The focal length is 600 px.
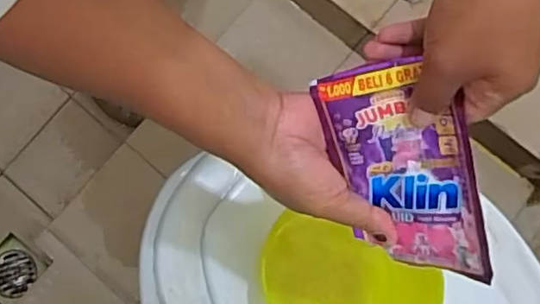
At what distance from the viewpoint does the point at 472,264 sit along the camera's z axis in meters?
0.400

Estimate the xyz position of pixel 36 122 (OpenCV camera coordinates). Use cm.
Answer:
(-46.7, -5.8, 114.2)

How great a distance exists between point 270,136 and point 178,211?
0.301 metres

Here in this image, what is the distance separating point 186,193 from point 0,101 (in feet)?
2.037

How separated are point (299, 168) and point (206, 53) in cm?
9.5

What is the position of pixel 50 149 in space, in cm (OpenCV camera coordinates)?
(-43.7, -0.2, 114.4)

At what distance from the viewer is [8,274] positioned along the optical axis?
1.073 m

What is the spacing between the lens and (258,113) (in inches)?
15.39

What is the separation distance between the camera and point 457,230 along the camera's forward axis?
406mm

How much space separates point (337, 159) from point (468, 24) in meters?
0.132

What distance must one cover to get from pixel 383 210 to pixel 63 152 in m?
0.869

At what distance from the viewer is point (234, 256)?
651 mm

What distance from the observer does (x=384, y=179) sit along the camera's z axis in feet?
1.398

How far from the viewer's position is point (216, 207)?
663 mm

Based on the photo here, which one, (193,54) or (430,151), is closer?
(193,54)

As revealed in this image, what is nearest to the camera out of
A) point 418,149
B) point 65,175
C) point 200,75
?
point 200,75

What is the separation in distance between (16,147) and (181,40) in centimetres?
87.8

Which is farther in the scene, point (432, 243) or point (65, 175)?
point (65, 175)

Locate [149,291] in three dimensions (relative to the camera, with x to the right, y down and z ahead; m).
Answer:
(-0.130, 0.149, 0.643)

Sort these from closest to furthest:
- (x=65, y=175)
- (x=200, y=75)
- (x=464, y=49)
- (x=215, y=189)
(x=464, y=49) < (x=200, y=75) < (x=215, y=189) < (x=65, y=175)

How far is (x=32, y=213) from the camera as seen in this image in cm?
110.7

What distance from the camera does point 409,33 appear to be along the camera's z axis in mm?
398

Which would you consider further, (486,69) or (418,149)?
(418,149)
